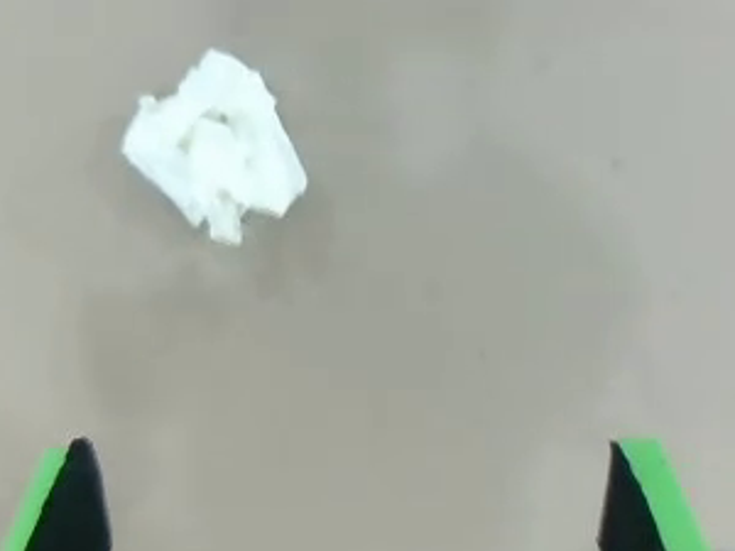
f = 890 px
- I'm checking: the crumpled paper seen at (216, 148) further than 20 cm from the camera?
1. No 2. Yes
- 2. Yes
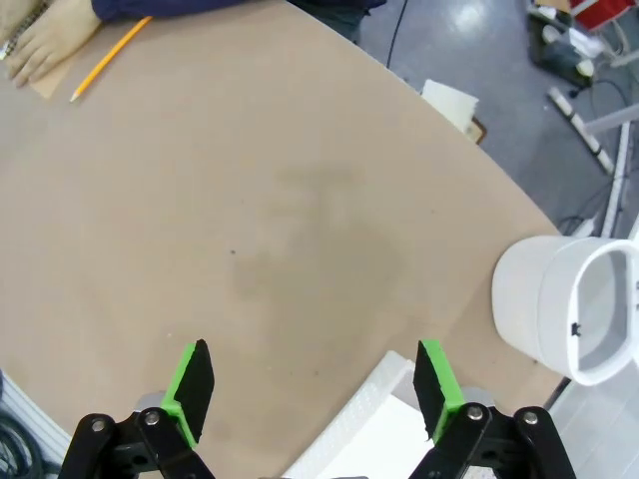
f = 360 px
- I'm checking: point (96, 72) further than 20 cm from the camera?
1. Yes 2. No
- 1. Yes
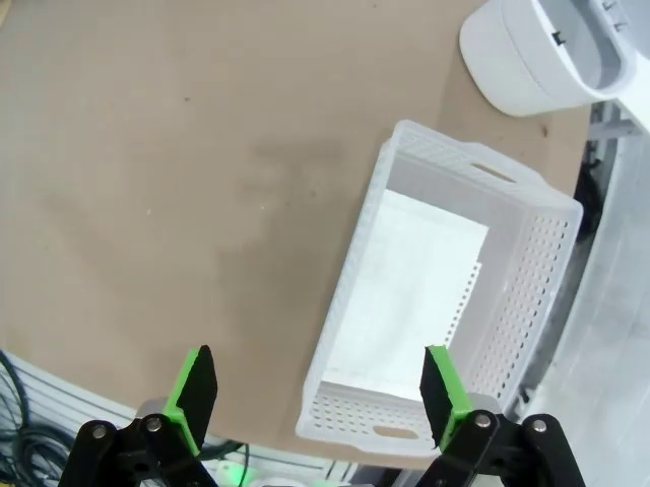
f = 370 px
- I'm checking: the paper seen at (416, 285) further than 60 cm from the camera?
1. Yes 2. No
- 2. No
